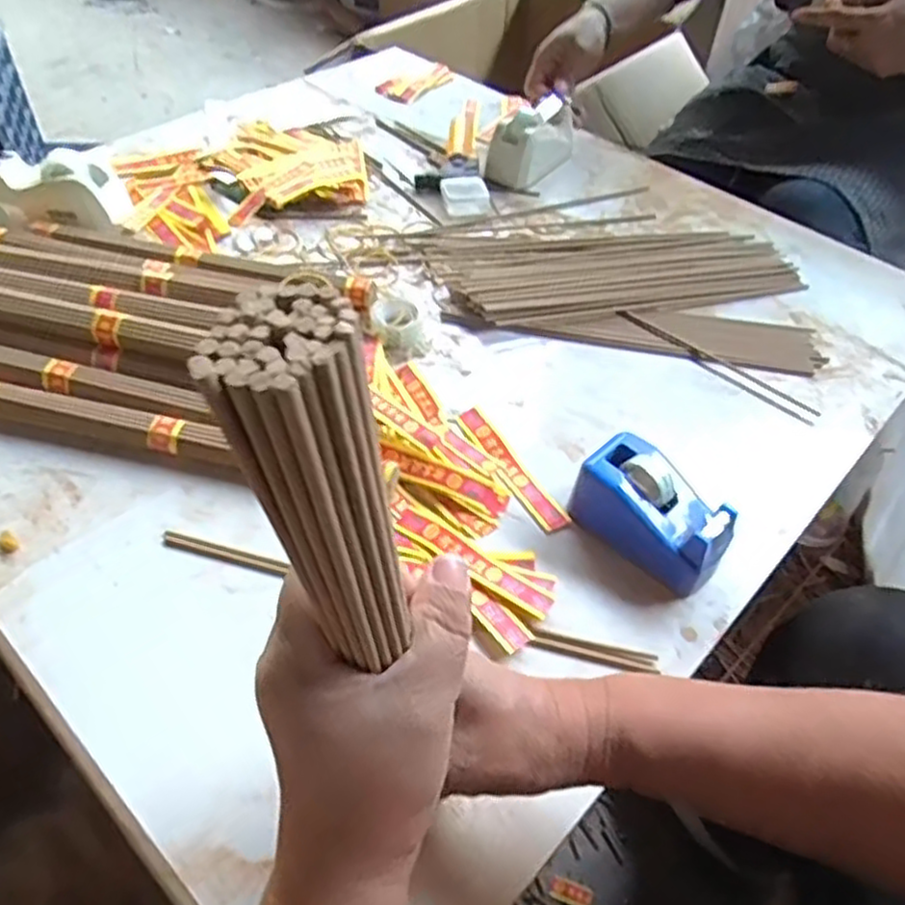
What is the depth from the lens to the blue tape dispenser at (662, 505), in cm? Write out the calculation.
Edge pixels: (583, 461), (720, 560)
Physical size across the line of sight ≈ 11.0 cm
Size in the image = √((720 − 583)² + (560 − 461)²) = 169 px
Focal length ≈ 730 px
Distance from the camera = focal length × physical size / size in the image = 730 × 11.0 / 169 = 47.5 cm
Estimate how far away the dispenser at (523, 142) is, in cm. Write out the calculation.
Edge pixels: (488, 147), (572, 147)
Physical size across the line of sight ≈ 9.3 cm
Size in the image = 572 − 488 = 84 px
Distance from the camera = focal length × physical size / size in the image = 730 × 9.3 / 84 = 80.8 cm
